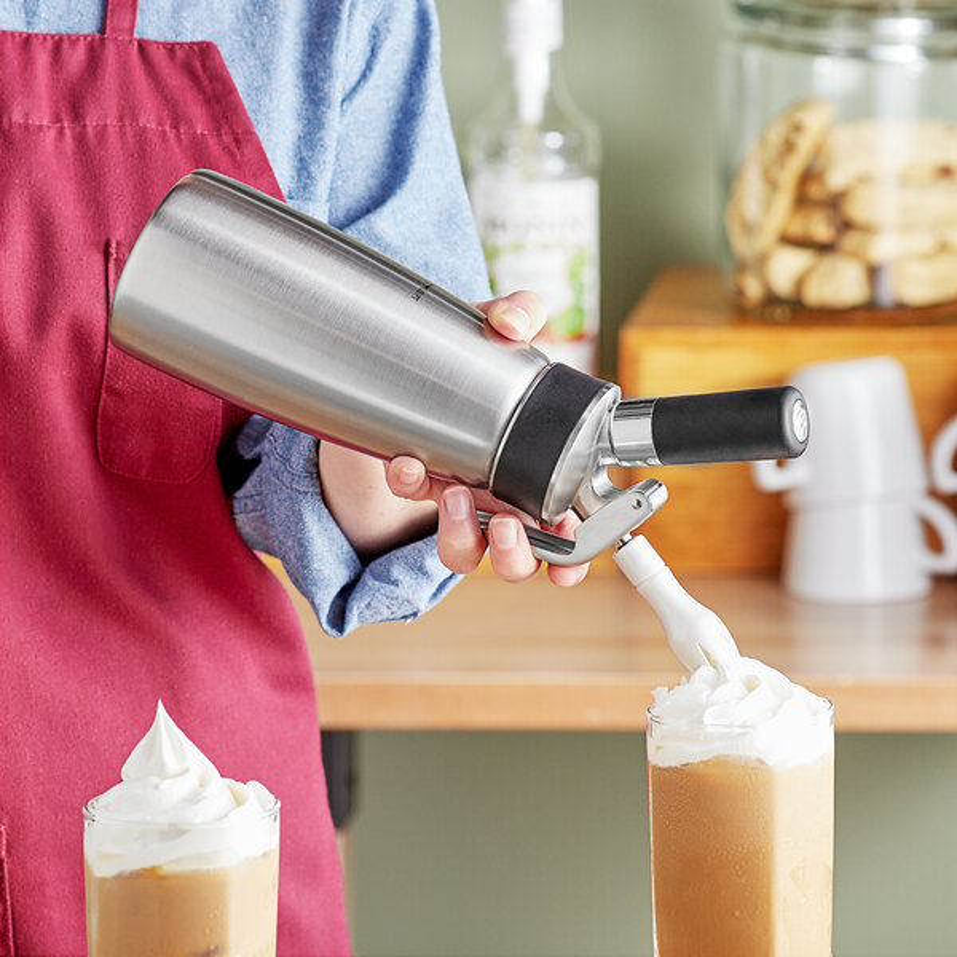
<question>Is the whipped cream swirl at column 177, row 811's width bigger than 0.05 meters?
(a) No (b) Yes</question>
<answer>b</answer>
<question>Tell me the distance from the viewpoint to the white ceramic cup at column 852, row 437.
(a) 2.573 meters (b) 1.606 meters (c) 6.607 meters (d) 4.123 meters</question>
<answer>b</answer>
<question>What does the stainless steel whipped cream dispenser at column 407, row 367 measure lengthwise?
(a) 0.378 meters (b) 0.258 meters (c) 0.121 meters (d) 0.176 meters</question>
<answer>b</answer>
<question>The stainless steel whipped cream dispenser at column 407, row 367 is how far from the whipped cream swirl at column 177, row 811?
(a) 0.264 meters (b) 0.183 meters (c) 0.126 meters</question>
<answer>b</answer>
